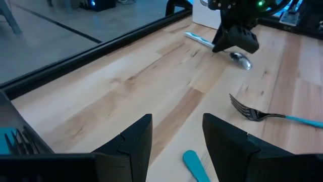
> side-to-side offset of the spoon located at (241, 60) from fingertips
16.5 cm to the right
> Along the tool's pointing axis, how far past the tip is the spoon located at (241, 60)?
27.3 cm
